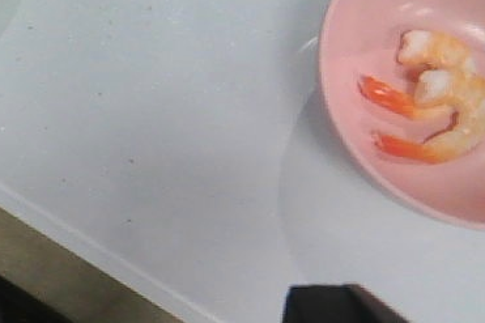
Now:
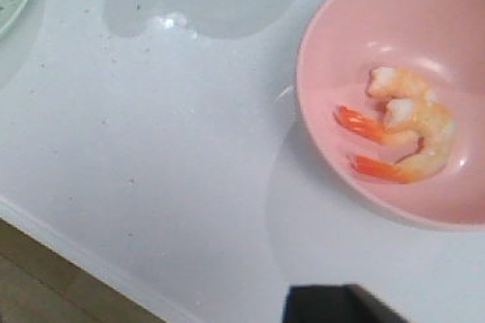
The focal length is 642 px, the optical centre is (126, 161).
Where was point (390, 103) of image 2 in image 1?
[423, 75]
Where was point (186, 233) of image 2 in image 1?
[190, 218]
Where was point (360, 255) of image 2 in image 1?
[380, 242]
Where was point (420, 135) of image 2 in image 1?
[454, 110]
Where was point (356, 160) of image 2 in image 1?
[380, 138]
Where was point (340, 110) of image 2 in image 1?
[366, 81]
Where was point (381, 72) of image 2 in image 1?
[414, 37]
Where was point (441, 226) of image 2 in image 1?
[477, 229]
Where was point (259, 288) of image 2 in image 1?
[269, 278]
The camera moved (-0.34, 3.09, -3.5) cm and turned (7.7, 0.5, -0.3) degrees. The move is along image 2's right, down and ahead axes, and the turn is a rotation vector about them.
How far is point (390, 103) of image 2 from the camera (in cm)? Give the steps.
Match in image 1: (423, 75)
Lens distortion: small
Without the rotation = (423, 75) rotated by (-7.7, -0.5, 0.3) degrees = (414, 163)
Parallax in y = 163 − 103 = 60 px
Pixels from centre = 163 − 161 = 2 px
Depth = (focal length × move down − pixels from centre × move ahead) / parallax = (642 × 3.09 − 2 × (-3.5)) / 60 = (1983.78 − (-7)) / 60 = 1990.78 / 60 = 33.2 cm
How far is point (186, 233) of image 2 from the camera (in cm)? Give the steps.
Match in image 1: (190, 218)
Lens distortion: small
Without the rotation = (190, 218) rotated by (-7.7, -0.5, 0.3) degrees = (185, 307)
Parallax in y = 307 − 233 = 74 px
Pixels from centre = 307 − 161 = 146 px
Depth = (focal length × move down − pixels from centre × move ahead) / parallax = (642 × 3.09 − 146 × (-3.5)) / 74 = (1983.78 − (-511)) / 74 = 2494.78 / 74 = 33.7 cm
